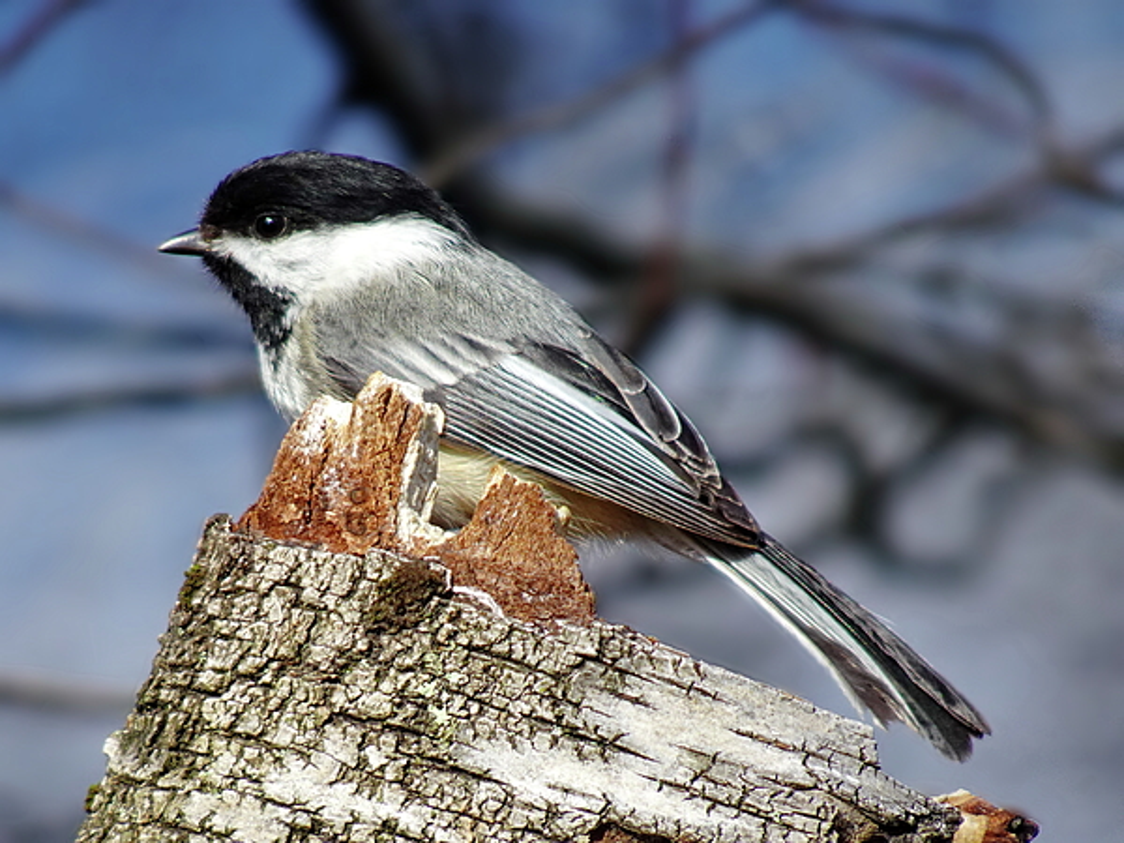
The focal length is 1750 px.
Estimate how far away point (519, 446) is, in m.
0.230
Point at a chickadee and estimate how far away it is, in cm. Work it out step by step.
Pixel: (519, 394)
Opposite edges: (221, 186), (986, 731)
Size in pixels = sqrt((986 - 221)^2 + (731 - 186)^2) = 939 px
Physical size: about 12.8 cm
Distance from the camera = focal length * physical size / size in pixels = 1750 * 12.8 / 939 = 23.9 cm
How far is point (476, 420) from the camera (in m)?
0.232
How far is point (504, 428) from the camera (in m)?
0.232
